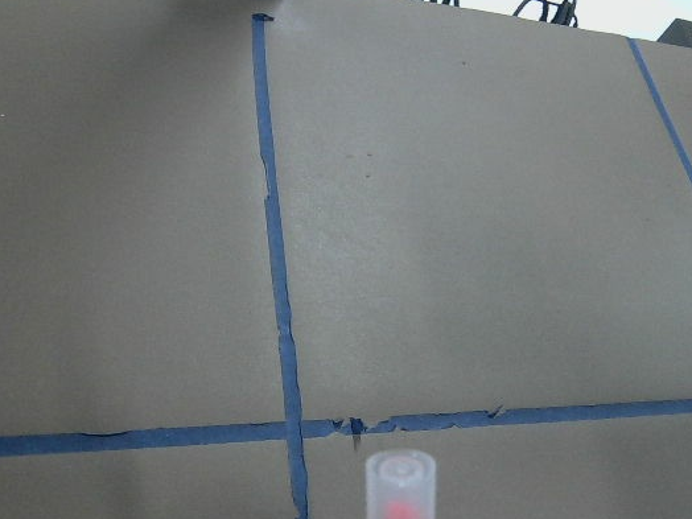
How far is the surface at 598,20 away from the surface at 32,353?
82.6cm.
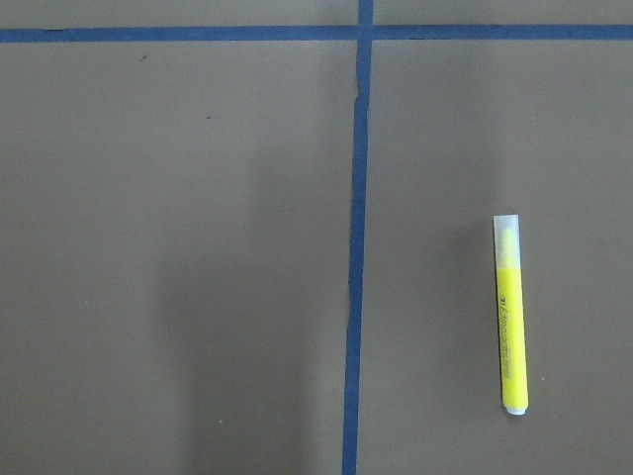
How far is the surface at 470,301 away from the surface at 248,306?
15.6cm.
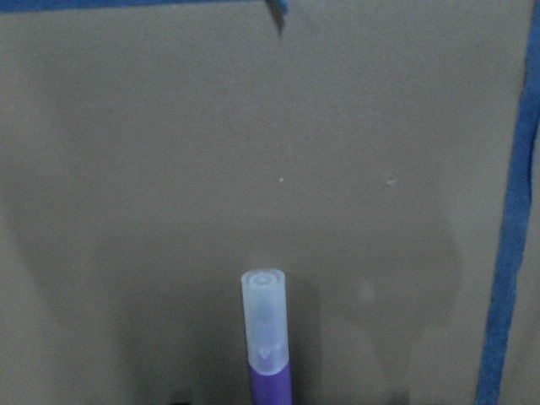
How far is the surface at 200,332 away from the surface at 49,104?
9.9cm.
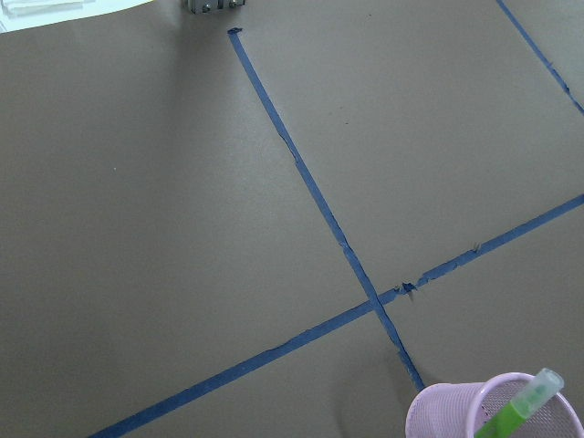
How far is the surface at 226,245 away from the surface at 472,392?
22.9cm.
